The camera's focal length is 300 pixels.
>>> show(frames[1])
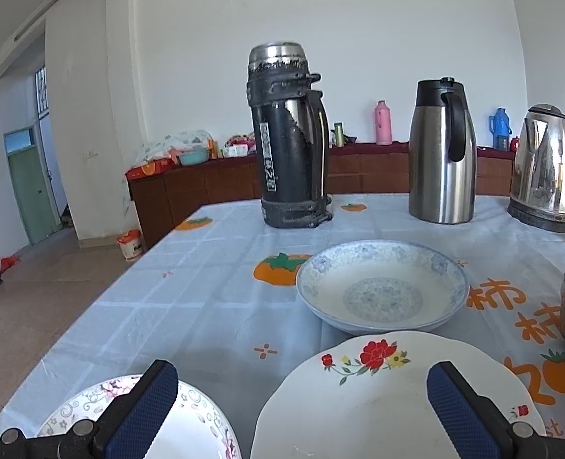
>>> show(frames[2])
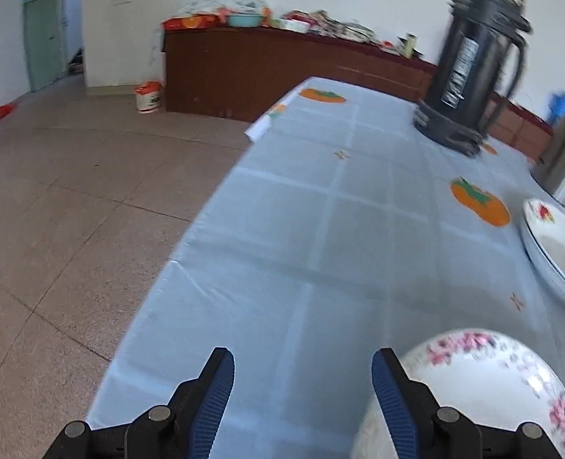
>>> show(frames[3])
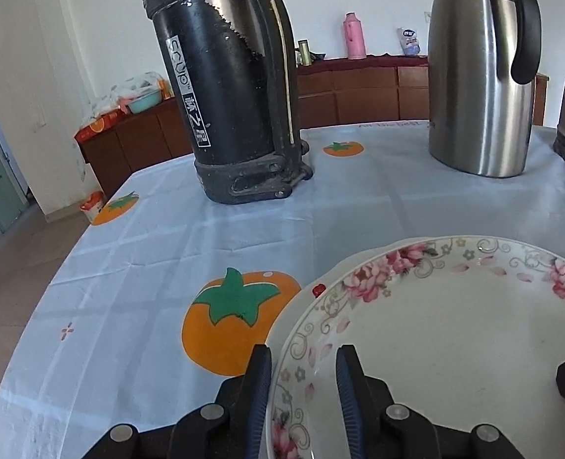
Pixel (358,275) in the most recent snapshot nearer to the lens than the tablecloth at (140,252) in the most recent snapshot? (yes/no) Yes.
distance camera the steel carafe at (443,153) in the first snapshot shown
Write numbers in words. Eighteen inches.
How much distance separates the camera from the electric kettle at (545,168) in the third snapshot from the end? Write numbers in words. Sixteen inches.
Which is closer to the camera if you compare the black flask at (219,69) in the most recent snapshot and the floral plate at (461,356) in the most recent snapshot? The floral plate.
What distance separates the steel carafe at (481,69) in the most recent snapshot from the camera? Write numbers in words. Nine inches.
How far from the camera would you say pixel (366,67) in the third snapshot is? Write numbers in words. Sixty-six inches.
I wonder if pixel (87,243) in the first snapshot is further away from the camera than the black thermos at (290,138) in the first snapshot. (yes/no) Yes.
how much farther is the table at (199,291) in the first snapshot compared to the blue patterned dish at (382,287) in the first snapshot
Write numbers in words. Two inches.
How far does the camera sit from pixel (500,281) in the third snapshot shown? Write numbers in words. Five inches.
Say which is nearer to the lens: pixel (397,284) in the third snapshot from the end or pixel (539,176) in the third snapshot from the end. Pixel (397,284) in the third snapshot from the end.
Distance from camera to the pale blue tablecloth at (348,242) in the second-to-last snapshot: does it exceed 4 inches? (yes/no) Yes.
